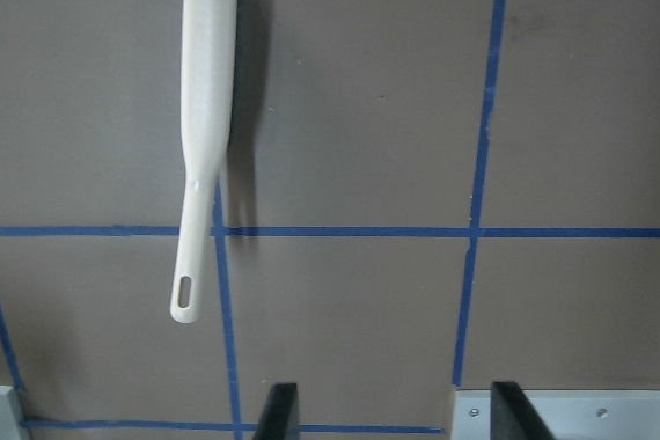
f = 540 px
How far must the fingertips go to be at the white brush at pixel (209, 8) in millimeters? Just the number.
Answer:
333
